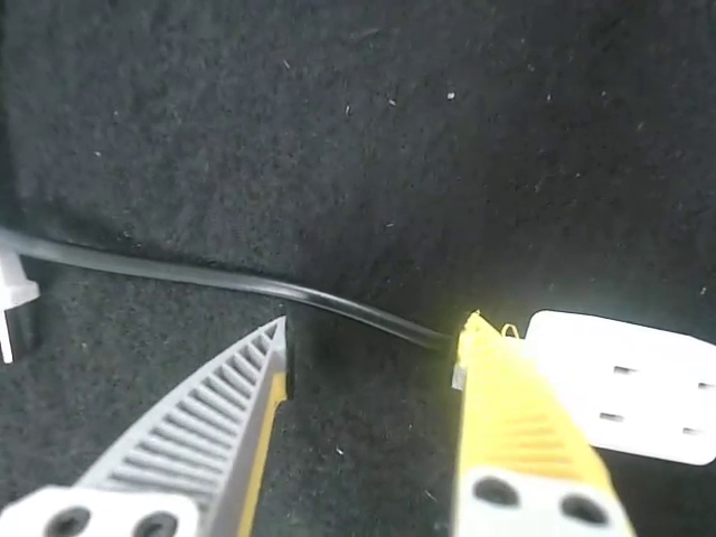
From the lens, the white outlet socket at (627,386) is about 0.121 metres away.
The table at (392,134) appears at a camera distance of 0.130 metres.
The surface at (247,282) has a depth from the camera of 0.132 metres.
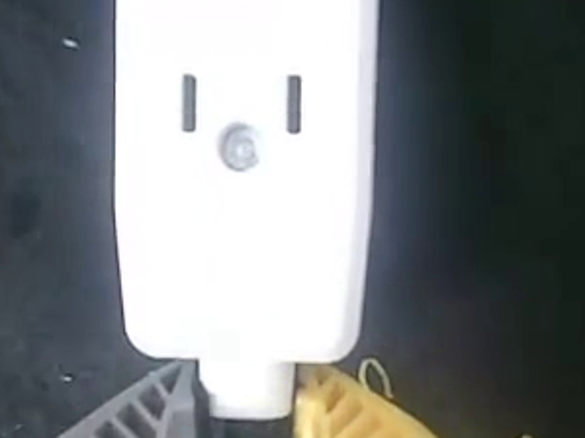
From the lens, the white outlet socket at (245,133) is about 0.109 metres away.
The surface at (443,34) appears at a camera distance of 0.127 metres.
The surface at (30,131) has a depth from the camera of 0.139 metres.
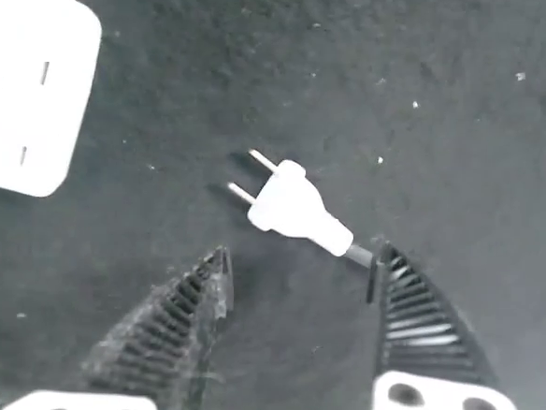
From the lens, the surface at (501,196) is about 0.180 metres away.
The plug at (294,209) appears at a camera distance of 0.150 metres.
The surface at (166,38) has a depth from the camera of 0.121 metres.
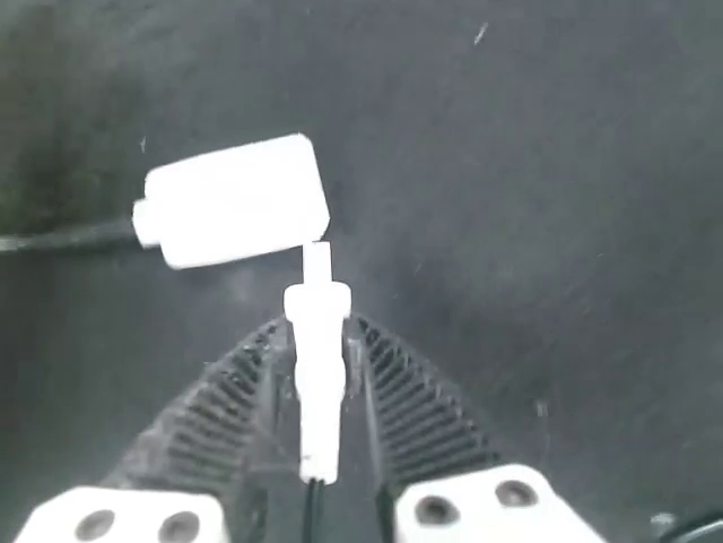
From the lens, the white outlet socket at (234,205) is about 0.146 metres away.
The surface at (141,144) appears at a camera distance of 0.159 metres.
The thin white plug at (316,379) has a depth from the camera of 0.119 metres.
